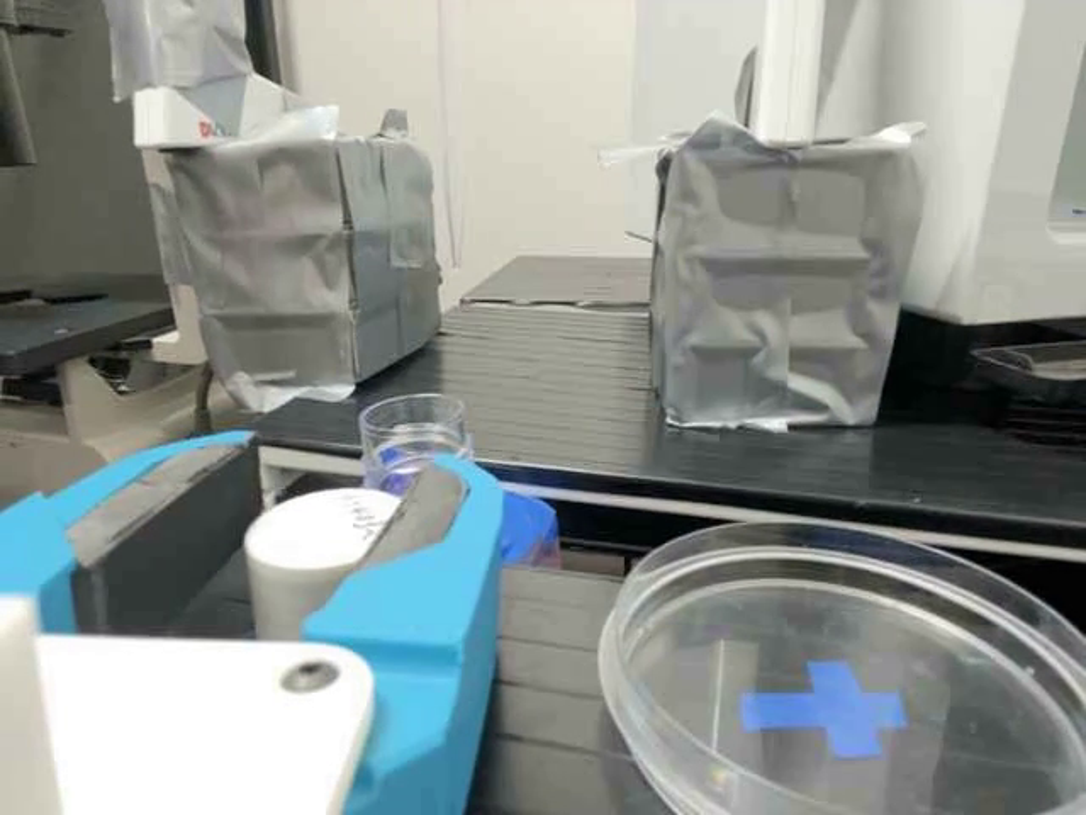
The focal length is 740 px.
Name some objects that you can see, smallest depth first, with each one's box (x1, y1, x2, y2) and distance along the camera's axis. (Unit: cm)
1. clear petri dish: [599, 525, 1086, 815]; 15.7 cm
2. clear plastic cup: [360, 394, 472, 496]; 23.9 cm
3. white machine: [633, 0, 1086, 326]; 27.5 cm
4. black plastic tray: [972, 341, 1086, 404]; 27.8 cm
5. gray tape covered box: [652, 119, 923, 430]; 29.1 cm
6. gray tape covered box: [146, 109, 439, 409]; 34.1 cm
7. white machine: [0, 2, 294, 501]; 40.7 cm

